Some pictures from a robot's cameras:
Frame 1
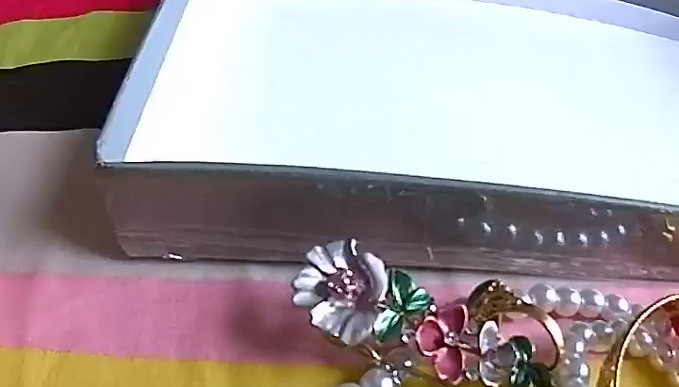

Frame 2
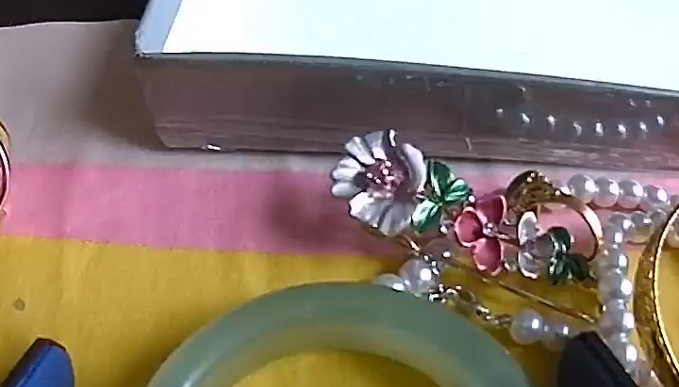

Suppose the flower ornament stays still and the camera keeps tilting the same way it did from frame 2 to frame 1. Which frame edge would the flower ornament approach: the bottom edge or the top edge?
The bottom edge.
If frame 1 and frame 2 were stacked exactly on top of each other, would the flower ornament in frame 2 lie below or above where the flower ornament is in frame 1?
Above.
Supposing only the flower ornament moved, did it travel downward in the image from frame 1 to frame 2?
No.
